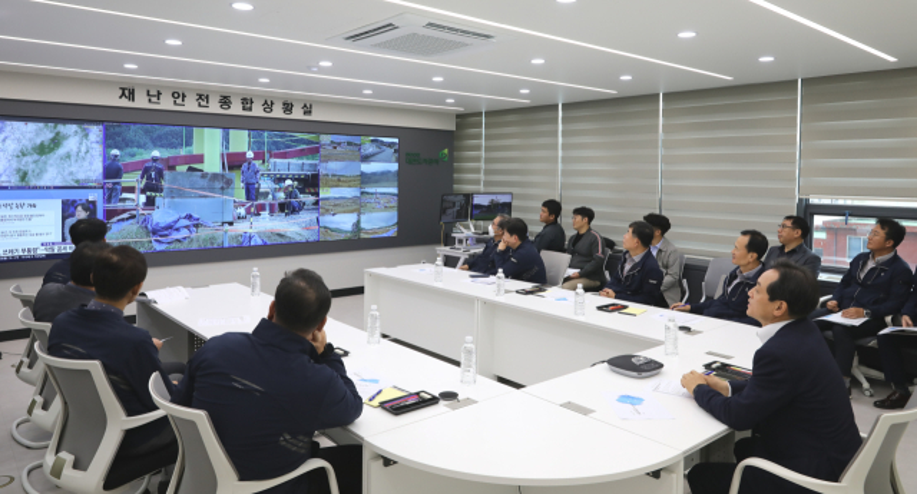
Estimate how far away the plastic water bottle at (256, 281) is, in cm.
463.3
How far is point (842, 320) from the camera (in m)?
4.527
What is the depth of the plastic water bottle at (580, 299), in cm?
402.0
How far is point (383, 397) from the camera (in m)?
2.436
